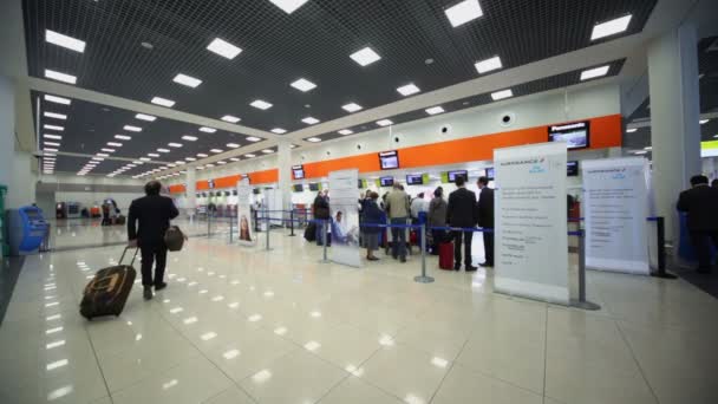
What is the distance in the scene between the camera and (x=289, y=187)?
11570 millimetres

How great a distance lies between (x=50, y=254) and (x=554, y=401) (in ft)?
33.6

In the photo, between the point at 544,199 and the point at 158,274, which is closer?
the point at 544,199

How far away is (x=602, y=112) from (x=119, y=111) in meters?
14.0

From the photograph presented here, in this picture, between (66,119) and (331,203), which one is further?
(66,119)

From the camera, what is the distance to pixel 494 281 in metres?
3.55

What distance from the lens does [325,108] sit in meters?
8.02

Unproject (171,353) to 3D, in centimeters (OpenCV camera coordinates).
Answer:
(-152, 123, 209)

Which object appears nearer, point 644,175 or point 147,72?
point 644,175

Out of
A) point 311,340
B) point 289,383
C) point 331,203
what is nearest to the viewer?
point 289,383

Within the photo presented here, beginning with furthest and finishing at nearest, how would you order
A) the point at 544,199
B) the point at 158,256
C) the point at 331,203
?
the point at 331,203, the point at 158,256, the point at 544,199

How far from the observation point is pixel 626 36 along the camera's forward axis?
465cm

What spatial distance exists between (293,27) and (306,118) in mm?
4762

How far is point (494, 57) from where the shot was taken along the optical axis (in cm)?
530

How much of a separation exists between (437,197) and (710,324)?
373 centimetres

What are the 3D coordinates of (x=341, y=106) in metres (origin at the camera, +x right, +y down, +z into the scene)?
(-0.53, -2.95, 7.95)

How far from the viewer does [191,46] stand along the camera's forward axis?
4816mm

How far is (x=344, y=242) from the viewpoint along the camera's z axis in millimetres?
5039

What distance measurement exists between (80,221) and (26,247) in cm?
1796

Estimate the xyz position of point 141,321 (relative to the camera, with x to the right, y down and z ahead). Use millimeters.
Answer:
(-2295, 1262, 2701)

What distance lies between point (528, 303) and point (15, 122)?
1563cm

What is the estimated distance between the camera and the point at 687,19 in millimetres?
4258

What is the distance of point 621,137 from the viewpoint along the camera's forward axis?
253 inches
